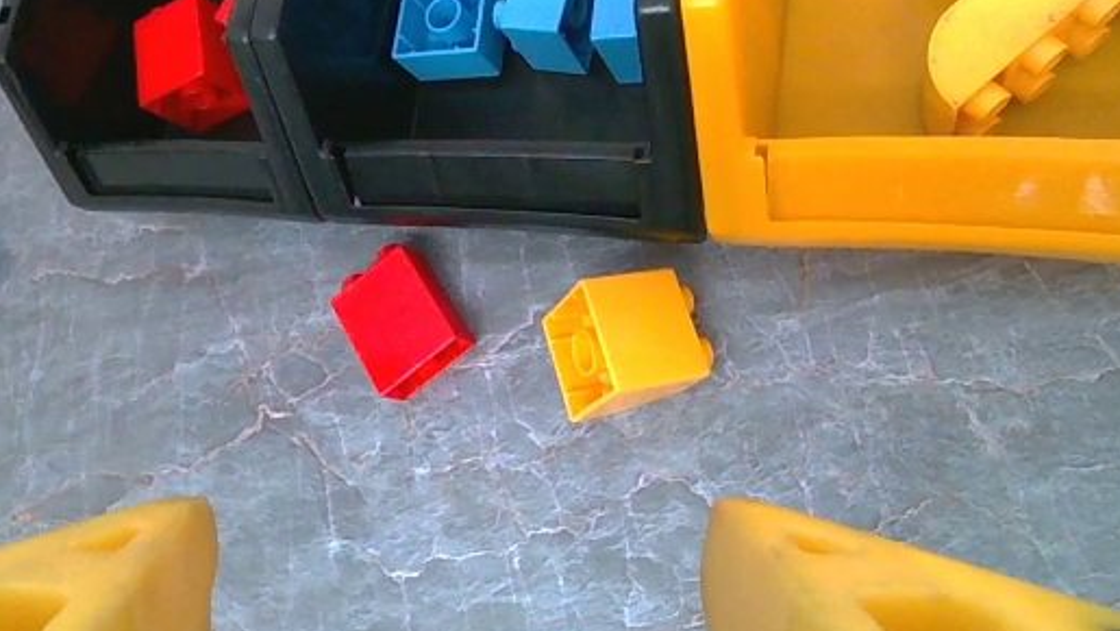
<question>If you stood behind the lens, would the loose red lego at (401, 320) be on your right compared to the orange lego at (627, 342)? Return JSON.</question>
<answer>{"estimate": "no"}</answer>
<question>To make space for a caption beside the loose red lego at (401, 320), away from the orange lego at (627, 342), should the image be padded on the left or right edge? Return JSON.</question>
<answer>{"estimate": "left"}</answer>
